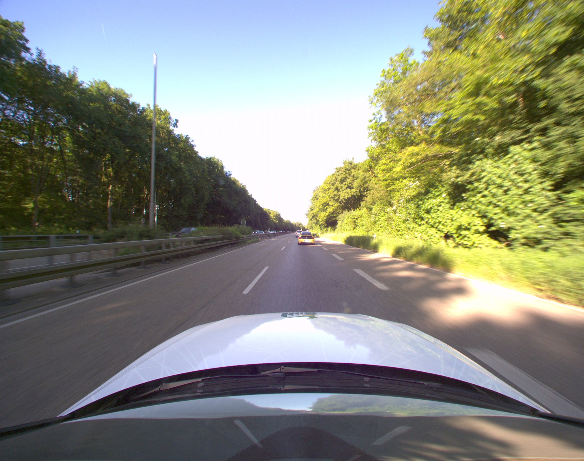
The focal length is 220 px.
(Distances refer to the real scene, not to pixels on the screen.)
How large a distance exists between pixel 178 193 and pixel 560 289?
47530 millimetres

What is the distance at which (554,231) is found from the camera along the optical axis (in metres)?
7.59

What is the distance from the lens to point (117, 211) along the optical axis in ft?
106

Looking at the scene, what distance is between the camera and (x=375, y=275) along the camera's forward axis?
7334mm

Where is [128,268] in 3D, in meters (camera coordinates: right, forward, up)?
(-6.43, 8.39, -1.47)

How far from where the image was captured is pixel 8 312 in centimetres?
407

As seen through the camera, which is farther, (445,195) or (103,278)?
(445,195)

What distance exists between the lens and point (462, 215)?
11.0 m

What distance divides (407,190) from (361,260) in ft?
23.8

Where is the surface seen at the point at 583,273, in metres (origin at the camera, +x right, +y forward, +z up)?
(5.85, 4.44, -0.88)

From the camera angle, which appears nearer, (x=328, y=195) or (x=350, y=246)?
(x=350, y=246)

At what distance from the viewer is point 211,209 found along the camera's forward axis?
55.6 metres

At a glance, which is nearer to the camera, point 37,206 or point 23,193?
point 37,206

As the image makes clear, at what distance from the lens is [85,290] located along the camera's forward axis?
5.54 meters

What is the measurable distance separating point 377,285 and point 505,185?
8070 mm

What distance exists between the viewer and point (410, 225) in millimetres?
16348

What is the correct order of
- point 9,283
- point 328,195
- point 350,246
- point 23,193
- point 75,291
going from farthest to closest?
point 328,195 → point 23,193 → point 350,246 → point 75,291 → point 9,283

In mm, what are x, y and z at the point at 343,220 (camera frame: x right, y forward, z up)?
(10769, 49544, 2079)

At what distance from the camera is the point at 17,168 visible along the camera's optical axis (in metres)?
31.0

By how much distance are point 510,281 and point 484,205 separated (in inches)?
230

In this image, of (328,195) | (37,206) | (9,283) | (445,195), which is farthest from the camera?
(328,195)

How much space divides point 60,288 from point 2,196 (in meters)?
35.4

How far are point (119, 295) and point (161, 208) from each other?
39.0 meters
